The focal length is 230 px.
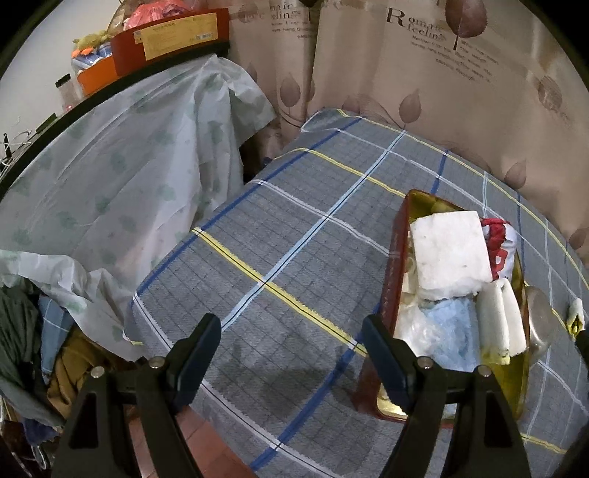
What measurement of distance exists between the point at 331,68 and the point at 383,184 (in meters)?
0.295

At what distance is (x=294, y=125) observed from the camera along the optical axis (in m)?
0.484

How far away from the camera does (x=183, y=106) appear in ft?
1.540

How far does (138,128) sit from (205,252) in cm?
46.2

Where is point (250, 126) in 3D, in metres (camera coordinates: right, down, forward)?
(-0.140, -0.440, 0.685)

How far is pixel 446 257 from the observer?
156 mm

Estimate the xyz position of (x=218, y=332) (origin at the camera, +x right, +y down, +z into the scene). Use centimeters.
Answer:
(-3.6, 3.9, 10.3)

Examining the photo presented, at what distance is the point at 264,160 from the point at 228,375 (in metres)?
0.763

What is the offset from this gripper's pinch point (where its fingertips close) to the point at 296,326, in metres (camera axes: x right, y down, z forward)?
(0.006, 0.030, 0.062)

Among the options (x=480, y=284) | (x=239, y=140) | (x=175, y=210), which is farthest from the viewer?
(x=239, y=140)

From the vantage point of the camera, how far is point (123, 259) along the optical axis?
53.5 centimetres

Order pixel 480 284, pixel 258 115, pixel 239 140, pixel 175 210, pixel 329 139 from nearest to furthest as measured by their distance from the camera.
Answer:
pixel 480 284, pixel 329 139, pixel 175 210, pixel 258 115, pixel 239 140

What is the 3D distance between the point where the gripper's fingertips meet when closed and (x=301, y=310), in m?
0.073

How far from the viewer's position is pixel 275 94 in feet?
1.789

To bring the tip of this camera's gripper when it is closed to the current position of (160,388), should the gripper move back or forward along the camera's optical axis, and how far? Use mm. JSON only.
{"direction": "back", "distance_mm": 74}

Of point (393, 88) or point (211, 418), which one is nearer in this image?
point (211, 418)

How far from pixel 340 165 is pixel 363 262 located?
0.174 meters

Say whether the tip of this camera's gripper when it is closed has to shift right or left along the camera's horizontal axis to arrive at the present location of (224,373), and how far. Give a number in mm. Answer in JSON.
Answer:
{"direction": "left", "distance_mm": 54}

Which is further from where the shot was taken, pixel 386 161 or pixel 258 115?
pixel 258 115

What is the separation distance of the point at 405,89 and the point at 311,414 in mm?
569

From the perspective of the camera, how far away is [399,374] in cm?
6.8

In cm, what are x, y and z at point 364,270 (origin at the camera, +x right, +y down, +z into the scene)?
(7.6, 1.7, 22.4)

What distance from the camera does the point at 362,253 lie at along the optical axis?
0.235 m

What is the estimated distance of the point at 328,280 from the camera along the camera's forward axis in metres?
0.218

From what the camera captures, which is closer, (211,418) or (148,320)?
(211,418)

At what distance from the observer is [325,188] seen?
29.4 cm

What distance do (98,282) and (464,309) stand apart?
76.2cm
